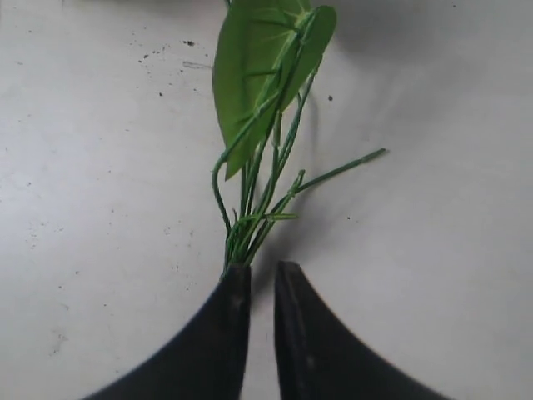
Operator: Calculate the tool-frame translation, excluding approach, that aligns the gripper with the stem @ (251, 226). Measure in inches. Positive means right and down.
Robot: (-0.3, 1.9)
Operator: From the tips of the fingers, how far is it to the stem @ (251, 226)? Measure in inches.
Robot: 5.8
